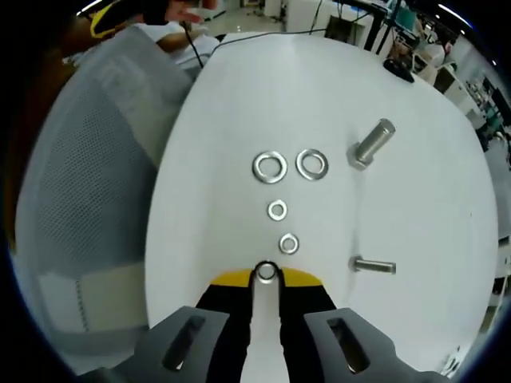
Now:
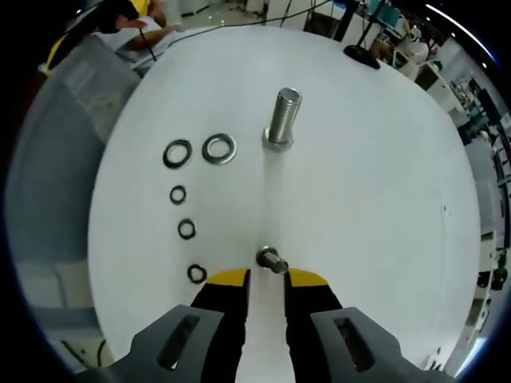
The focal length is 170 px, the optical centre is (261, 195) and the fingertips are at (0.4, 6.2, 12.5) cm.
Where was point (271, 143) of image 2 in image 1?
[357, 162]
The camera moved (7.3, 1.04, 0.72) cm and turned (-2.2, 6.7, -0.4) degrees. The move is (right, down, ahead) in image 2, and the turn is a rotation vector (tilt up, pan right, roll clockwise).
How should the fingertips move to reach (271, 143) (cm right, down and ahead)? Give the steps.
Match in image 1: (357, 162)
Lens distortion: too large to triangulate
Depth by eye ≈ 16.4 cm
Right of the camera ≈ 1.0 cm
Down from the camera ≈ -5.2 cm
Offset = (right, down, depth) - fingertips = (1.0, -5.2, 16.4) - (0.4, 6.2, 12.5) = (0.6, -11.4, 3.9) cm
Would the fingertips close on that exact spot? no
